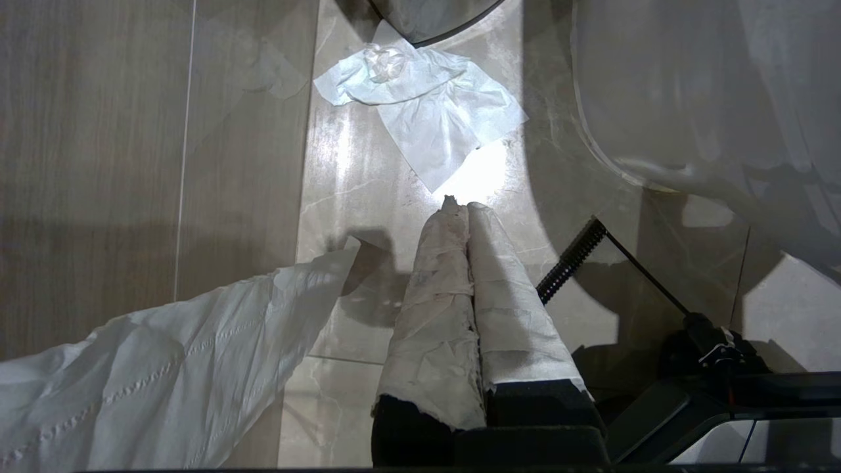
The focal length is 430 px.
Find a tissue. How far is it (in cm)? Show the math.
Position in the image: (426, 112)
Endpoints: (364, 49), (477, 148)
Size in the image = sqrt((477 - 364)^2 + (148 - 49)^2) = 150 px
Real size ≈ 19.9 cm
Distance = focal length * real size / size in the image = 430 * 19.9 / 150 = 57.0 cm
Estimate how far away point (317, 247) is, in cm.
58.8
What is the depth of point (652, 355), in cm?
60.8
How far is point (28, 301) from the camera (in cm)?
20.4
